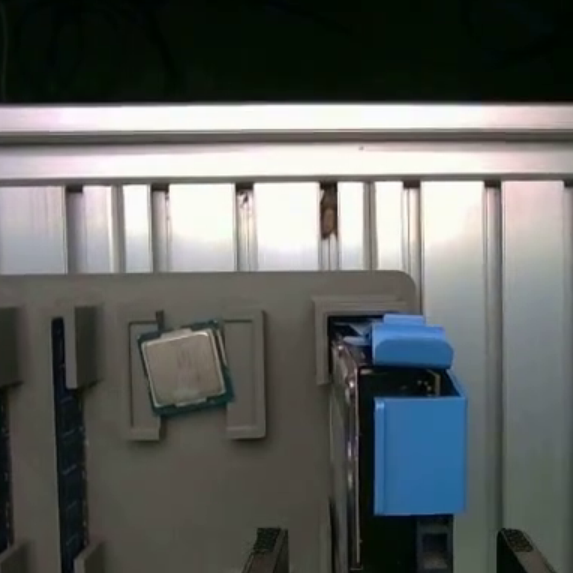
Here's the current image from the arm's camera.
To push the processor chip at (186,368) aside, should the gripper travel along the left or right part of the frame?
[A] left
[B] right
[A] left

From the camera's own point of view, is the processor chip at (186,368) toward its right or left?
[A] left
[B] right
[A] left

